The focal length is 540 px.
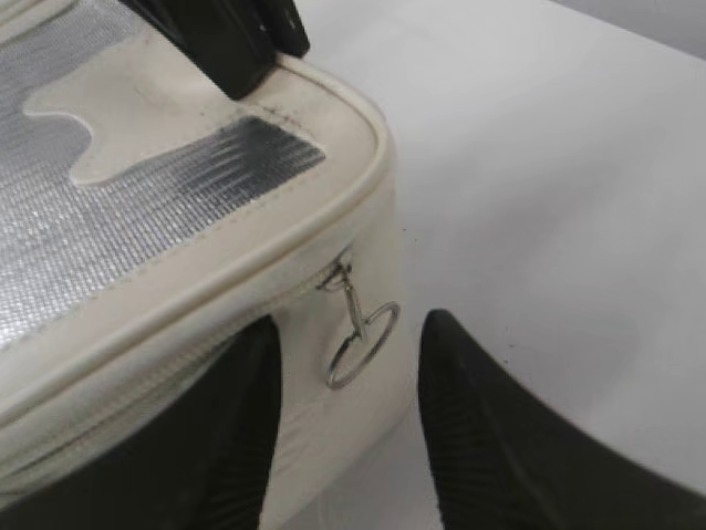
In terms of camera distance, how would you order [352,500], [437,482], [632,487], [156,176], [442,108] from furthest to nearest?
[442,108] > [352,500] > [156,176] > [437,482] > [632,487]

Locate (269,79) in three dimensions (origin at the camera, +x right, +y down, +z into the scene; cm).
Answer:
(-2.5, -5.5, 16.0)

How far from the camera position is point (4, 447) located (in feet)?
0.345

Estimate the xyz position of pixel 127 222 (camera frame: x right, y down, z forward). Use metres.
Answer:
(-0.054, -0.010, 0.131)

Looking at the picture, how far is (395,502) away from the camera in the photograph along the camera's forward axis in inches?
9.13

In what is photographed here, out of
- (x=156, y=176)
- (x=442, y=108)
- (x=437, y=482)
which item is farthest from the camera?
(x=442, y=108)

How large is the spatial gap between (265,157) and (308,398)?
0.075 metres

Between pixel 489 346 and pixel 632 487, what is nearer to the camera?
pixel 632 487

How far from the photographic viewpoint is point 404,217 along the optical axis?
33.2 cm

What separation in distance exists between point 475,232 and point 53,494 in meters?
0.275

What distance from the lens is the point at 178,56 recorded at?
0.180 metres

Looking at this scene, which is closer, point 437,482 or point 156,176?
point 437,482

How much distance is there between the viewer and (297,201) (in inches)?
4.83

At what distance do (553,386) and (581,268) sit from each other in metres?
0.069

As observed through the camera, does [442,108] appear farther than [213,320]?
Yes

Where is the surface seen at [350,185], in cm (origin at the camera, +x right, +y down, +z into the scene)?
(-0.1, -1.8, 12.4)

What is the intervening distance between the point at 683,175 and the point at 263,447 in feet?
0.985

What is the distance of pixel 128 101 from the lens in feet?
0.564

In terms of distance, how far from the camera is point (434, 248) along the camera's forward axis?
0.312 metres

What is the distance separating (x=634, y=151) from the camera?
32.5 cm

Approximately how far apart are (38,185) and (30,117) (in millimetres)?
42

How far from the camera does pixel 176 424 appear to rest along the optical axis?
79mm
